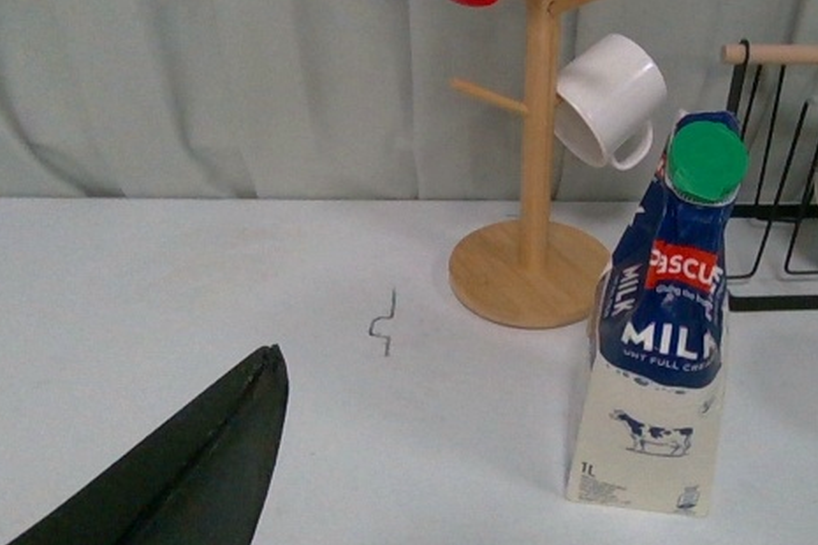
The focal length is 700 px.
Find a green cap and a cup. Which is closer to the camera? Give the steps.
Green cap: pixel (706, 159), depth ≈ 26.8 cm
Cup: pixel (613, 88), depth ≈ 46.5 cm
Depths: 26.8 < 46.5
Closer to the camera: green cap
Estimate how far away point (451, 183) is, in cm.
62.1
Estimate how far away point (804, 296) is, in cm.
51.3
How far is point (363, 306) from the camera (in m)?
0.51
